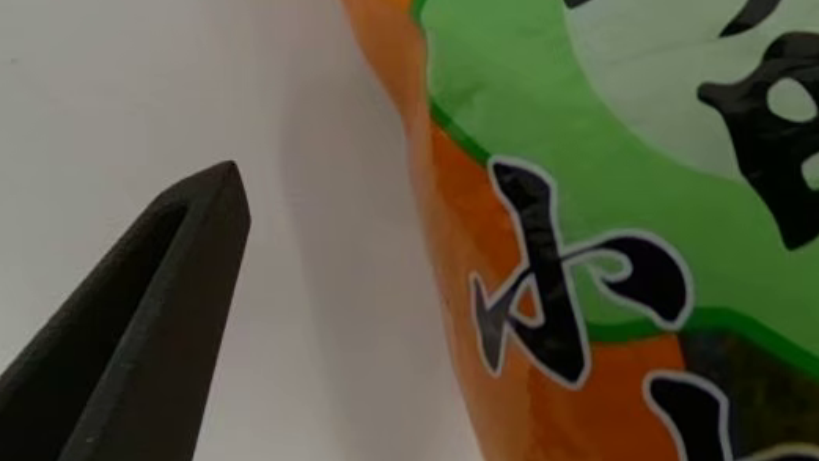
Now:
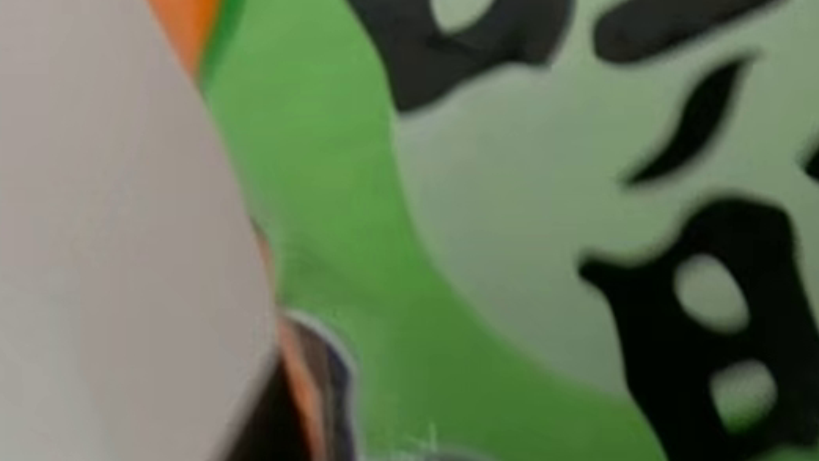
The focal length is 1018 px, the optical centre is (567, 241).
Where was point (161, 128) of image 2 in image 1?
[264, 76]
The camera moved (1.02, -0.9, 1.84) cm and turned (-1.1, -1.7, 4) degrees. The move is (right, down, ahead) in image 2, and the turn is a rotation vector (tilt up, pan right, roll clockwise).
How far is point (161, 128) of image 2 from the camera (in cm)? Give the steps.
In image 1: (264, 76)
Lens distortion: small
Without the rotation = (264, 76) rotated by (1.1, 1.7, -4) degrees = (284, 78)
Parallax in x = 284 - 161 = 123 px
Pixels from centre = 284 - 567 = -283 px
Depth = (focal length * move right - pixels from centre * move ahead) / parallax = (1018 * 1.02 - (-283) * 1.84) / 123 = (1038.36 - (-520.72)) / 123 = 1559.08 / 123 = 12.7 cm
